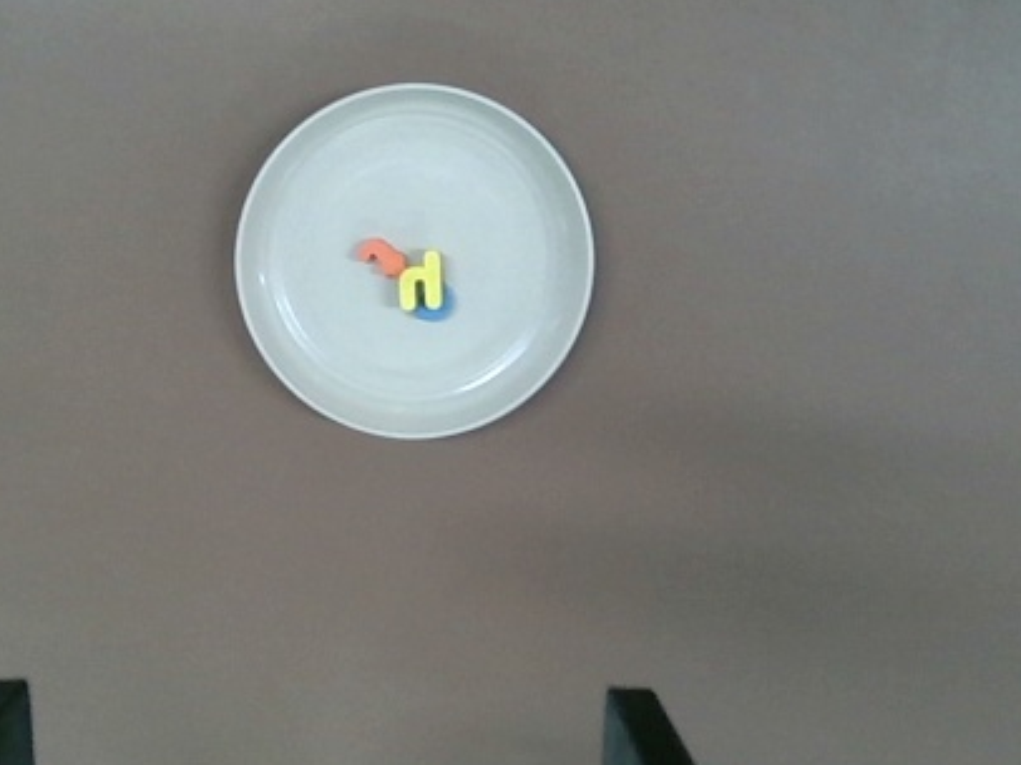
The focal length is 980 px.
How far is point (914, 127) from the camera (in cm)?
53.6
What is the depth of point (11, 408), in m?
0.59
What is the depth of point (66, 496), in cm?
60.4
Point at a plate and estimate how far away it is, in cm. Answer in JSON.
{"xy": [416, 172], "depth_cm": 54.4}
